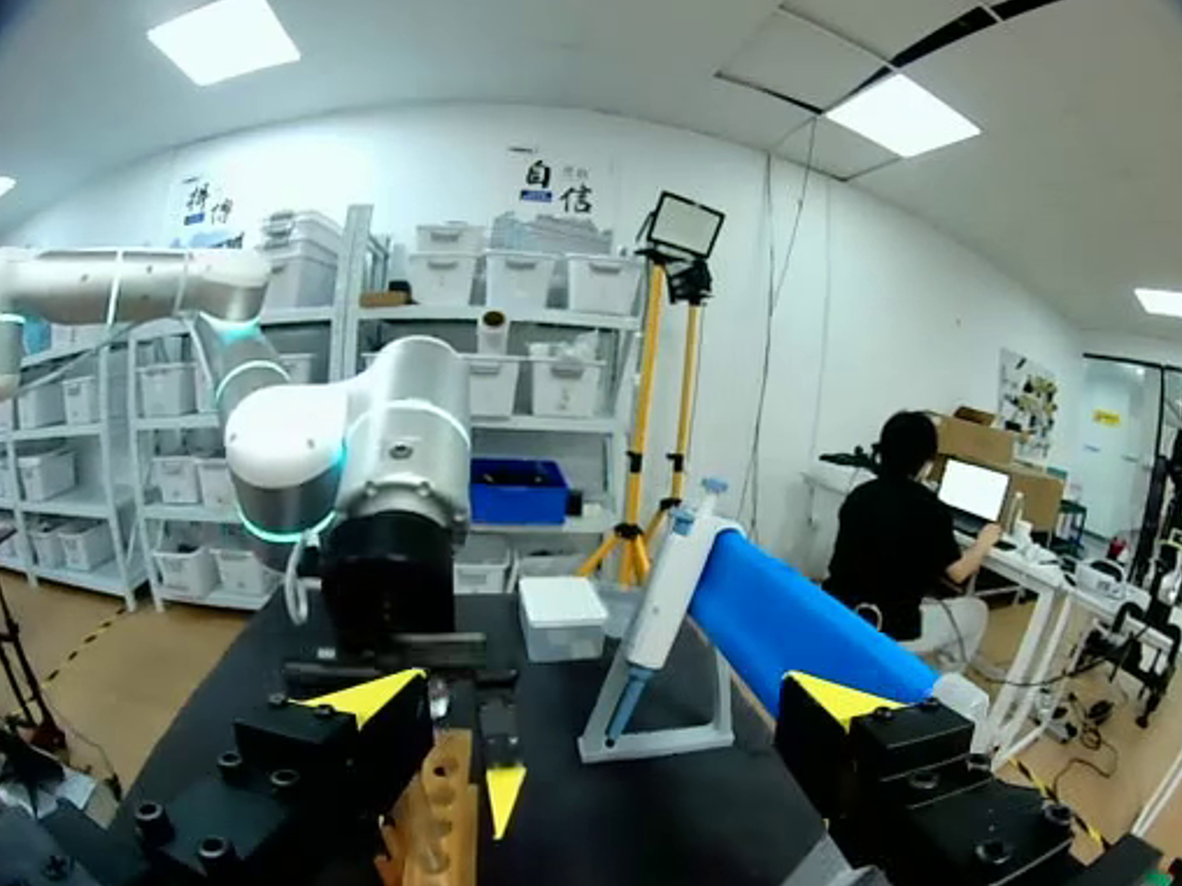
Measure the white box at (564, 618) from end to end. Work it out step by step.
True size ≈ 10.7 cm
Opposite edges: (522, 622), (605, 616)
Size in pixels = √((605 − 522)² + (622 − 616)²) = 83 px
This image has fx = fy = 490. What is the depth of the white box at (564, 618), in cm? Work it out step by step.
Depth = focal length × true size ÷ size in pixels = 490 × 10.7 ÷ 83 = 63.2 cm
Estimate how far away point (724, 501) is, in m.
2.712
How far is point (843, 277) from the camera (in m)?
2.532
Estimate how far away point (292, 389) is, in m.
0.333
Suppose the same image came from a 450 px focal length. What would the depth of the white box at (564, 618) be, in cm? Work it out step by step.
Depth = focal length × true size ÷ size in pixels = 450 × 10.7 ÷ 83 = 58.0 cm
